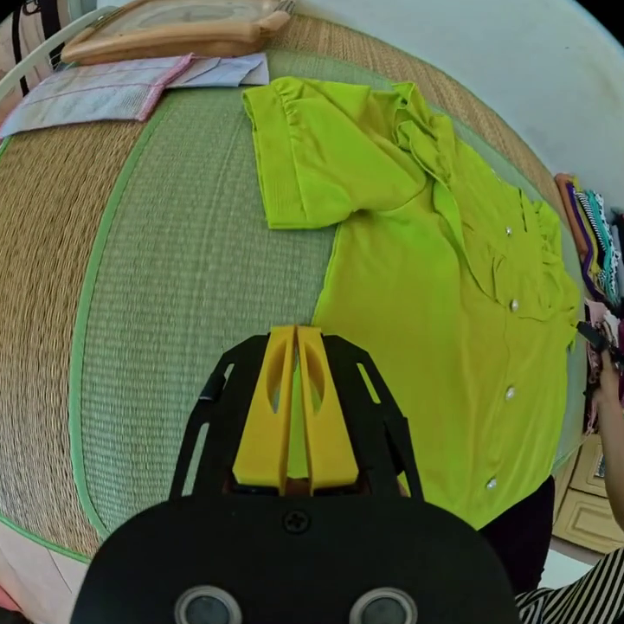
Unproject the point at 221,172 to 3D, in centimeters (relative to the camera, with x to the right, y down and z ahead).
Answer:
(-8.5, -13.8, 20.9)

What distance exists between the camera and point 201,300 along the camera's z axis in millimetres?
186

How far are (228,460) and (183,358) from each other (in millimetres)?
139

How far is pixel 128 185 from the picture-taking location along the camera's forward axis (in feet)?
0.587

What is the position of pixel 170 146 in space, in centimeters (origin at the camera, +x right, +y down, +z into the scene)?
(-14.2, -17.8, 19.8)

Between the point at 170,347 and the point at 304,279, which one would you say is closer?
the point at 170,347

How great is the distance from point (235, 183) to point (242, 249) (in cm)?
7.2

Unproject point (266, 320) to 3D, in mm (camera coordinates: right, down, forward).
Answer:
(-37, 7, 200)

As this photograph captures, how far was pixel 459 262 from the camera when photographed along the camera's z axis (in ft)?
0.914

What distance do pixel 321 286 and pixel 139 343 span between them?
0.536ft

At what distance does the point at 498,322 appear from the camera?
0.295m

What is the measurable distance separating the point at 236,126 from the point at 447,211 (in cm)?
26.8

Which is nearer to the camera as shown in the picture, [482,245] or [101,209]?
[101,209]

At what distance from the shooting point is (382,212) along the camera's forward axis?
0.249m

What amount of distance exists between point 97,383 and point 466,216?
0.461 meters

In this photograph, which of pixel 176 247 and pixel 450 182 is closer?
pixel 176 247

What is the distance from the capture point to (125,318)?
16.2 centimetres

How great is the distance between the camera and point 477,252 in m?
0.295

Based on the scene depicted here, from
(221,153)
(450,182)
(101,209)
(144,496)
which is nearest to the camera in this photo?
(144,496)

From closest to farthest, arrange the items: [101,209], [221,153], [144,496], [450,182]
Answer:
[144,496]
[101,209]
[221,153]
[450,182]

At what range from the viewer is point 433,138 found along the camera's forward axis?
29.9 centimetres

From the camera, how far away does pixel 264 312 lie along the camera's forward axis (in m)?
0.201

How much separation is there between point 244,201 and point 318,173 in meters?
0.077
